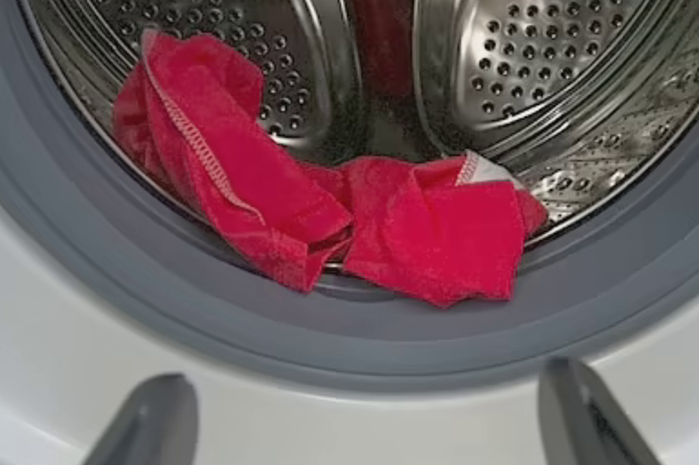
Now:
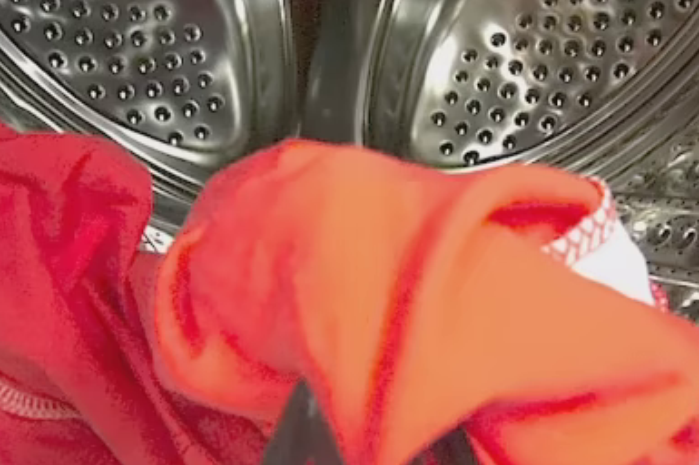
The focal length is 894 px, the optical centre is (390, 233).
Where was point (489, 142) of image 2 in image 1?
[520, 97]
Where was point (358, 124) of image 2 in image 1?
[416, 95]
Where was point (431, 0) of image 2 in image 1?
out of view
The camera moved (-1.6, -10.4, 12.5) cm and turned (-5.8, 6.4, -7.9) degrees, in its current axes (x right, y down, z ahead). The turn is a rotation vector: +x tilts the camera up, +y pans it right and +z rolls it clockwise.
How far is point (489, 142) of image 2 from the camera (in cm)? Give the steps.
Same point in image 1: (520, 97)
Lens distortion: small
With the camera's turn undone = (520, 97) rotated by (5.8, -6.4, 7.9) degrees = (445, 18)
Parallax in y = 18 − 142 = -124 px
Pixels from centre = 18 − 233 = -215 px
Depth = (focal length × move down − pixels from centre × move ahead) / parallax = (894 × (-10.4) − (-215) × 12.5) / (-124) = (-9297.6 − (-2687.5)) / (-124) = -6610.1 / (-124) = 53.3 cm
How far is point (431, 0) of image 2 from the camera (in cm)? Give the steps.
Same point in image 1: out of view, so can't triangulate
Estimated depth ≈ 46.6 cm
